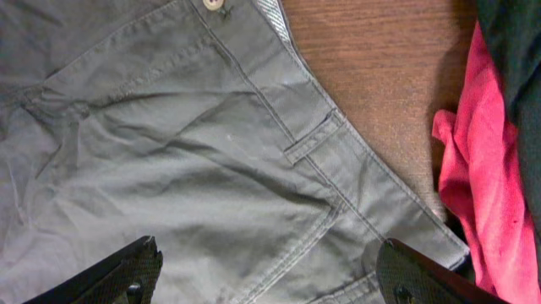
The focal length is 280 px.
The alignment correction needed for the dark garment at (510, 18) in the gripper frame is thirteen centimetres right and eight centimetres up.
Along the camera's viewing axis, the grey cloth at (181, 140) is twenty-two centimetres out.
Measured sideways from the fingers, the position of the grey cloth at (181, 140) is seven centimetres left.
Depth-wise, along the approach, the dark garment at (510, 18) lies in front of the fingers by ten centimetres.
